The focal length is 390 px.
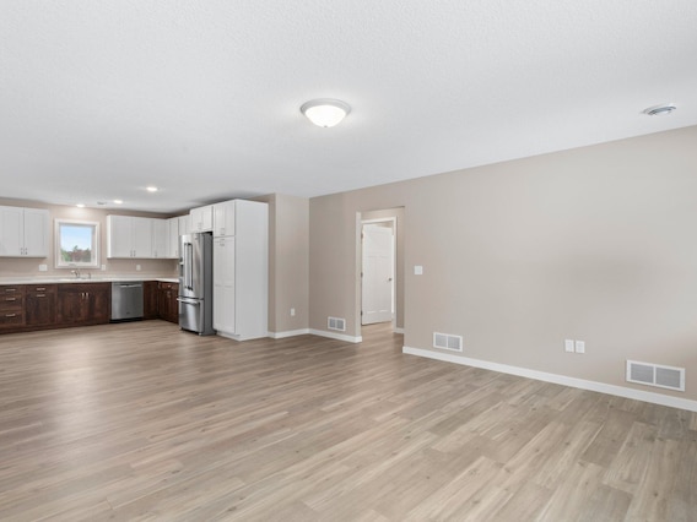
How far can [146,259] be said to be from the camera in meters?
8.74

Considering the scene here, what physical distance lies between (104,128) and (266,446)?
2963 millimetres

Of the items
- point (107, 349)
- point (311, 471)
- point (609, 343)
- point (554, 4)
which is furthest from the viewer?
point (107, 349)

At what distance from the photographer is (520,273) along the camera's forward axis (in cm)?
443

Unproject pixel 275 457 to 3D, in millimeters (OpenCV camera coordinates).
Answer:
(-471, 1263, 2465)

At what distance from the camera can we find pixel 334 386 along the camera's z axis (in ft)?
12.8

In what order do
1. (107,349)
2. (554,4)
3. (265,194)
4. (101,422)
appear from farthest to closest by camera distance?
(265,194) → (107,349) → (101,422) → (554,4)

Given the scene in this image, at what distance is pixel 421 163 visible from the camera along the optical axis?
15.1 ft

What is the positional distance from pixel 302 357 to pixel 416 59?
388 cm

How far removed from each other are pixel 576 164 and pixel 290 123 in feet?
9.60

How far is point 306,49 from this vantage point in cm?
215

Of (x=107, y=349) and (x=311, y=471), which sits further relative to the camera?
(x=107, y=349)

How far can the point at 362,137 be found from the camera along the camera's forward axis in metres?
3.66

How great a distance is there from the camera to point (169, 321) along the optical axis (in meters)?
7.93

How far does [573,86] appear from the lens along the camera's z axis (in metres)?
2.66

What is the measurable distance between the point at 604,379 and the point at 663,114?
241 cm

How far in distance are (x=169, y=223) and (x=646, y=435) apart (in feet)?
28.4

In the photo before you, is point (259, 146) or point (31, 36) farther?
point (259, 146)

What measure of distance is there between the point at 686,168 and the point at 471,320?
2478mm

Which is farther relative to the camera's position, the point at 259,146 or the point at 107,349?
the point at 107,349

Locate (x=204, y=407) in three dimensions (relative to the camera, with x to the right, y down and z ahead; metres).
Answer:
(-1.24, 1.26, 3.28)

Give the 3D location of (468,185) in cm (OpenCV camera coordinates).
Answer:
(147, -93, 486)

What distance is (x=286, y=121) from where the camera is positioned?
3.23 meters
